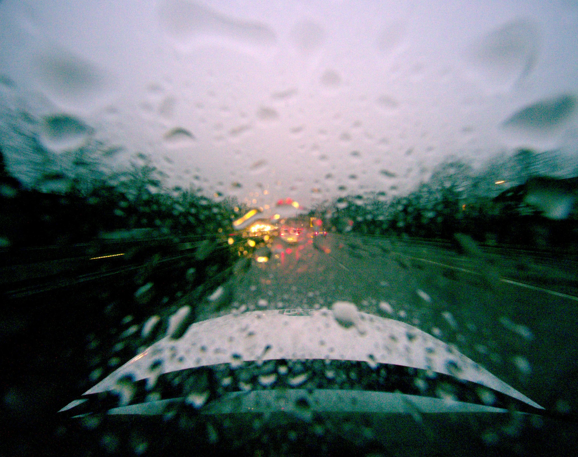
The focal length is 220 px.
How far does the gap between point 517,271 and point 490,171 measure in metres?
22.7

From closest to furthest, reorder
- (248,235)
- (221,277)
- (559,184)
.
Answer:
(221,277) → (248,235) → (559,184)

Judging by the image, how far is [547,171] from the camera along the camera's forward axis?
65.7 ft

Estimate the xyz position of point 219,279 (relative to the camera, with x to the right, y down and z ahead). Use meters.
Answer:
(-2.22, 1.55, 6.48)

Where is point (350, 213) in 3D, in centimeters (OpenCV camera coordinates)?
(1647, -378, 6212)

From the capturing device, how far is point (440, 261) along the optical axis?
926 centimetres

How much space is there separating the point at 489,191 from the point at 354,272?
28.4 meters

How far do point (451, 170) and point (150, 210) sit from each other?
42457mm

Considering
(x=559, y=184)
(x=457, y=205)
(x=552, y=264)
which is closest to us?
(x=552, y=264)

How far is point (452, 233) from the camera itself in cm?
2729

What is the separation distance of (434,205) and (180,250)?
3962 centimetres

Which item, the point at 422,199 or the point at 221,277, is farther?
the point at 422,199

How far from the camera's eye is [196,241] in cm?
798

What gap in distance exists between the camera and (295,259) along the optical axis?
18.6 metres

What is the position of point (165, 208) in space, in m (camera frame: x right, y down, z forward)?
(-21.19, -3.07, 35.82)

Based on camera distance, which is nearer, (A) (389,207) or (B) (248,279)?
(B) (248,279)

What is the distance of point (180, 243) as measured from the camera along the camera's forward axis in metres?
6.60

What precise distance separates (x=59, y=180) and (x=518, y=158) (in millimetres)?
43300

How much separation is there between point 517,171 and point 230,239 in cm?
2463

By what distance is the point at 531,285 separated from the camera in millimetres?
5457

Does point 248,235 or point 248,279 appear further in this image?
point 248,235

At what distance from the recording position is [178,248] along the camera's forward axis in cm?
678

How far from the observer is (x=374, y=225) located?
1992 inches
